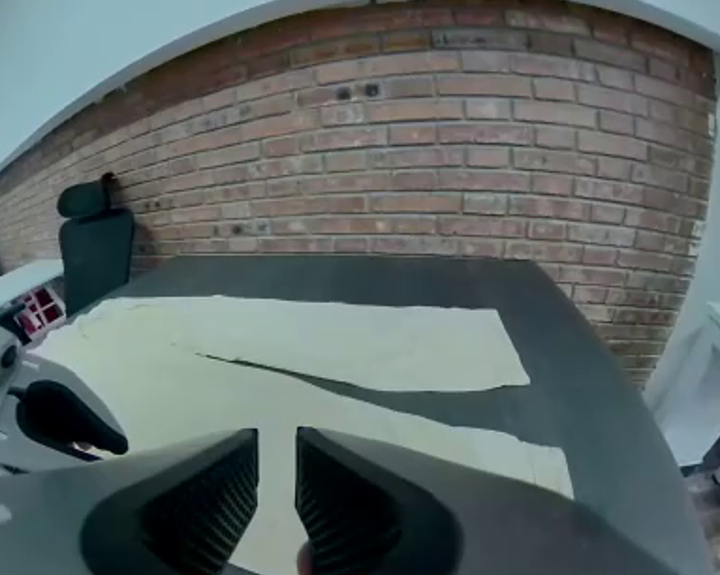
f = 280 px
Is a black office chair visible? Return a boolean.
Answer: true
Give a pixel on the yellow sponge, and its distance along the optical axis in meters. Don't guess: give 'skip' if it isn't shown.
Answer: skip
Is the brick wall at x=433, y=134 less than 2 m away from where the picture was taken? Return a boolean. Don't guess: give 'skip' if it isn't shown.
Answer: true
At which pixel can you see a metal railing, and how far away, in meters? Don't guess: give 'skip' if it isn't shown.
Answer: skip
